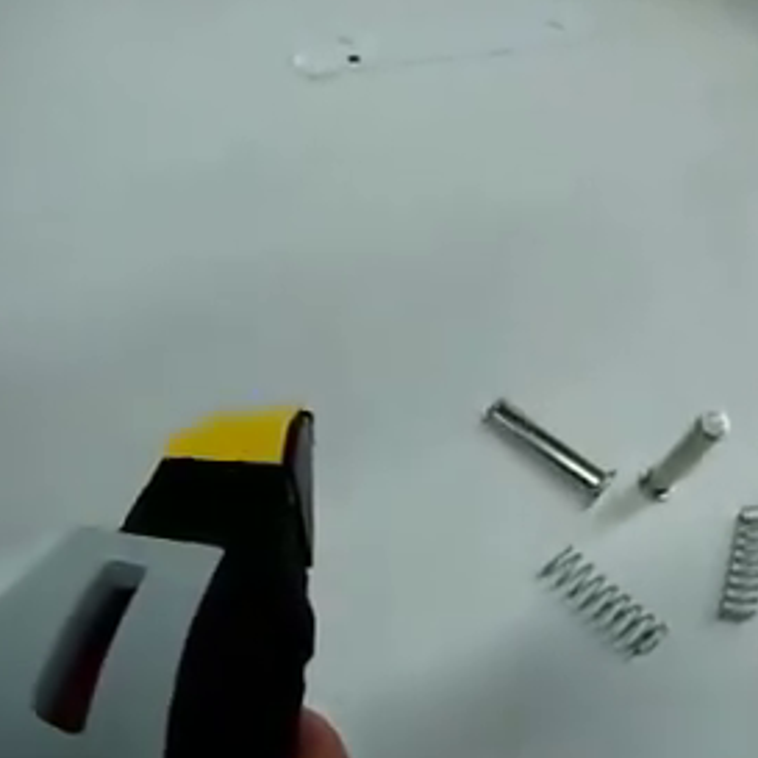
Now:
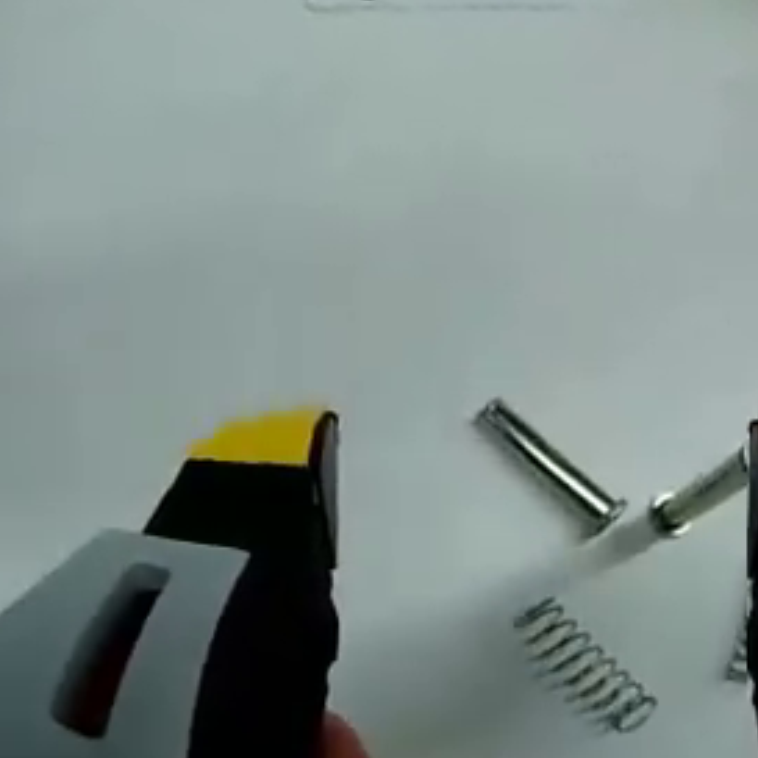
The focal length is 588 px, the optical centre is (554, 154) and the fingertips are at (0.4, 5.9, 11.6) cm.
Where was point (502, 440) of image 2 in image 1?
[507, 433]
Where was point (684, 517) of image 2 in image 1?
[667, 482]
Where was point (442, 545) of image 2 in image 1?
[461, 531]
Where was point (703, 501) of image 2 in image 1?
[679, 464]
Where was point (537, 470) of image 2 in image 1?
[539, 455]
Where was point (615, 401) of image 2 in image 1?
[606, 392]
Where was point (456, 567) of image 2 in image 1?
[476, 549]
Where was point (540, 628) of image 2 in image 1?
[562, 575]
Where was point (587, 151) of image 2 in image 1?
[566, 178]
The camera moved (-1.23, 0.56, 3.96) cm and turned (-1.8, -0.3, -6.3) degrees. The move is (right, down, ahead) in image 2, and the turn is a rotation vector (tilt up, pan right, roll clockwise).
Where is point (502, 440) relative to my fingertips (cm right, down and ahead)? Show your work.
Match in image 1: (507, 433)
Lens distortion: large, but it has little effect on this depth
With the camera's turn undone = (507, 433) rotated by (1.8, 0.3, 6.3) degrees = (482, 404)
Shift in y = 404 - 440 = -36 px
Pixels from centre = 404 - 154 = 250 px
Depth = (focal length × move down - pixels from centre × move ahead) / shift = (588 × 0.56 - 250 × 3.96) / (-36) = (329.28 - 990) / (-36) = -660.72 / (-36) = 18.4 cm
Right of the camera ≈ -1.8 cm
Down from the camera ≈ 9.8 cm
From the fingertips = (right, down, depth) - fingertips = (-1.8, 9.8, 18.4) - (0.4, 5.9, 11.6) = (-2.2, 3.9, 6.8) cm
Between the fingers? no
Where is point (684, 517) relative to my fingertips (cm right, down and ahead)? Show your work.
Match in image 1: (667, 482)
Lens distortion: too large to triangulate
Depth ≈ 16.7 cm
Right of the camera ≈ 4.4 cm
Down from the camera ≈ 12.2 cm
From the fingertips = (right, down, depth) - fingertips = (4.4, 12.2, 16.7) - (0.4, 5.9, 11.6) = (4.0, 6.3, 5.1) cm
Between the fingers? no
